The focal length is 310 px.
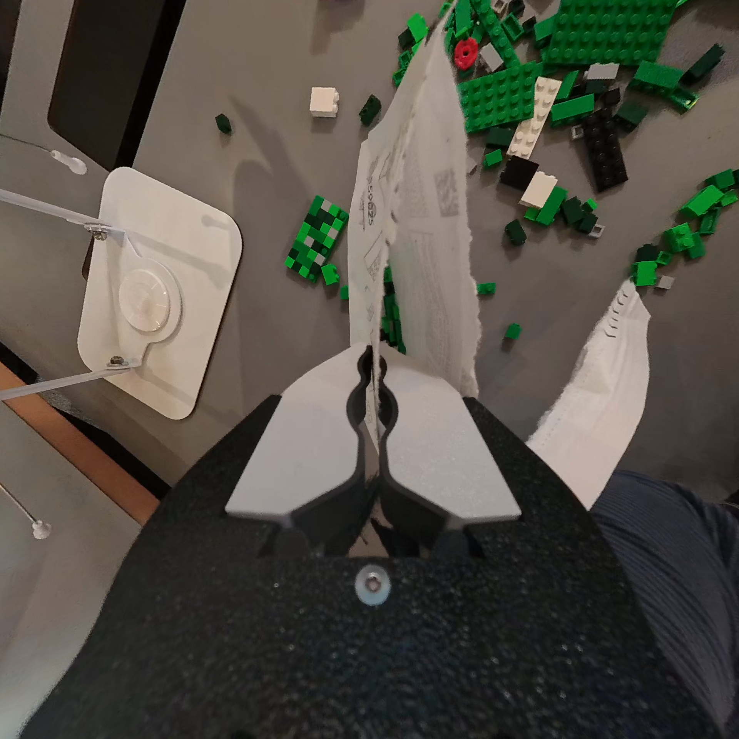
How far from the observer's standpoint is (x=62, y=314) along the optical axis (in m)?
0.365

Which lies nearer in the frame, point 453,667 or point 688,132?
point 453,667

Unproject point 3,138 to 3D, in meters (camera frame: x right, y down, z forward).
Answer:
(-0.400, -0.253, 0.339)

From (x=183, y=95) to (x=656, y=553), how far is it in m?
0.510

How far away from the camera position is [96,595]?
1.199 ft

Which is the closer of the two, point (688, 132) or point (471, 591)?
point (471, 591)

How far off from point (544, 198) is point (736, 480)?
0.807ft

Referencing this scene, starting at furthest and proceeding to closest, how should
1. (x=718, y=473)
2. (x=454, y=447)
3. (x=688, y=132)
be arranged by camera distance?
(x=718, y=473) → (x=688, y=132) → (x=454, y=447)

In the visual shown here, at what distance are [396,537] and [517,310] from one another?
0.233m

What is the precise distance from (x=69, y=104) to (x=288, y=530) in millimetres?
481

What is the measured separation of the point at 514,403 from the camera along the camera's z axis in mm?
255

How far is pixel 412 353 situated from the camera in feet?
0.445

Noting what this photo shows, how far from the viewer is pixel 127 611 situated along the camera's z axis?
0.050m

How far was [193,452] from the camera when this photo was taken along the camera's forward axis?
352 mm

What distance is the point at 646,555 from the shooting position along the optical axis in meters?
0.197

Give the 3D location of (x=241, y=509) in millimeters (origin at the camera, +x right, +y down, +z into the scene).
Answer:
(-27, 29, 64)

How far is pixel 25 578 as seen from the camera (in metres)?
0.401
